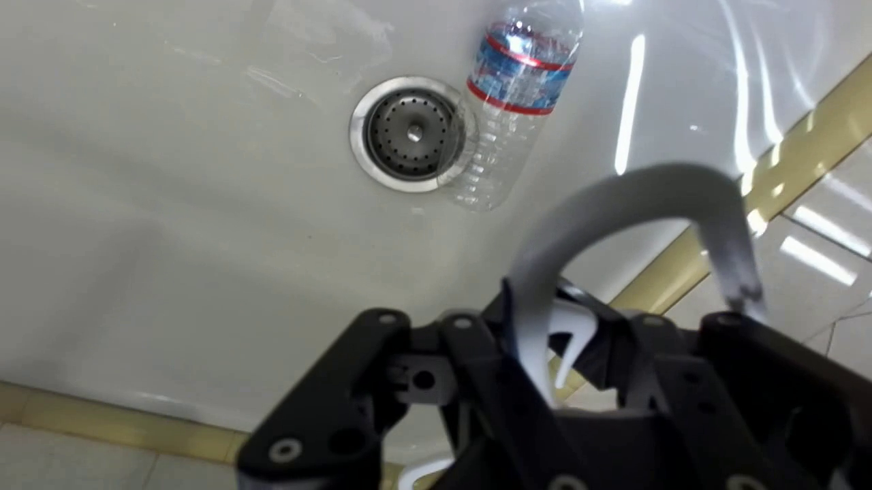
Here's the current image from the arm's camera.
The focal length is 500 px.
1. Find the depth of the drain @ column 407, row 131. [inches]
Somewhere near 17.8 in.
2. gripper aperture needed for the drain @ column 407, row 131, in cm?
That'd be about 10.1 cm.
